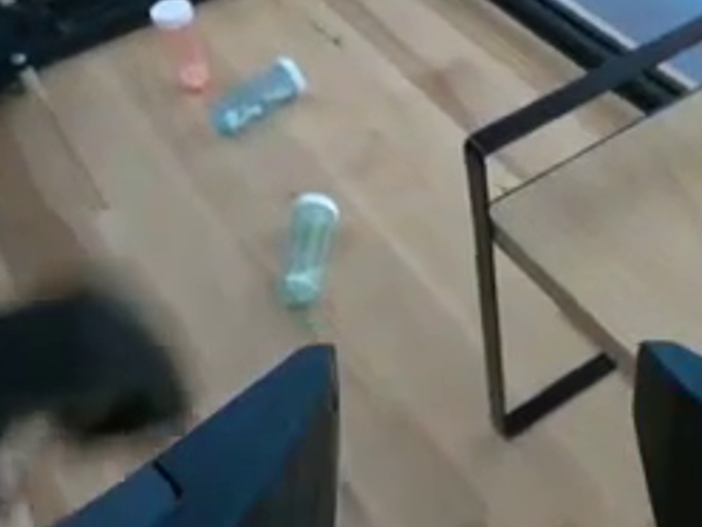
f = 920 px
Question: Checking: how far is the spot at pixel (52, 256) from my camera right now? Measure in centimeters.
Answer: 55.2 cm

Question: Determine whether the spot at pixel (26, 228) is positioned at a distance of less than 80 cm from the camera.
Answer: yes

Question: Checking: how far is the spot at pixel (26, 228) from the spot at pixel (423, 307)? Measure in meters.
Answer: 0.254 m

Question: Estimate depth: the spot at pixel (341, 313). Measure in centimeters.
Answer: 49.1 cm

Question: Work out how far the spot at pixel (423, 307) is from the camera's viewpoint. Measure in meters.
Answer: 0.484 m

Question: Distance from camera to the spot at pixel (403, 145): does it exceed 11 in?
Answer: yes

